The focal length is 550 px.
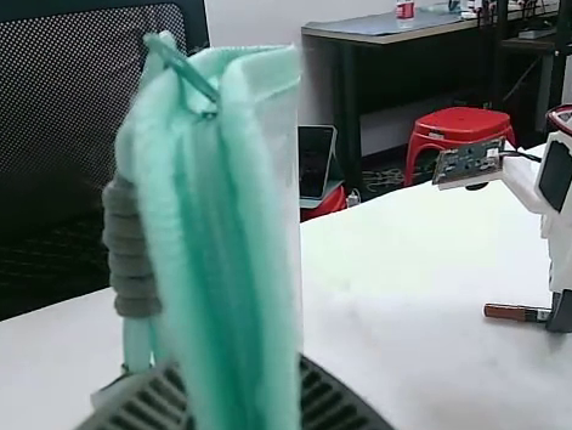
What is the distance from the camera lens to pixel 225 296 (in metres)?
0.10

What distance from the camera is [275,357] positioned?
95 mm

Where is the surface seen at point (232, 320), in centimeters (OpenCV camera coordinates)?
(-0.9, 1.9, 9.6)

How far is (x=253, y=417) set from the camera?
0.10 meters

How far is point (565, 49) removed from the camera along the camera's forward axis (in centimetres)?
218.4

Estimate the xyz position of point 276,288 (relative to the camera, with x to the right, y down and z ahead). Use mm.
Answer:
(-2, 13, 97)

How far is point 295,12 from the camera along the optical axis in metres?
2.43

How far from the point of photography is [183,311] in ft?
0.31

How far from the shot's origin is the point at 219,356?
96 mm

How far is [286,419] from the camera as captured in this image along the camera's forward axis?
3.69 inches

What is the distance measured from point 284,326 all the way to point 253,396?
0.01m

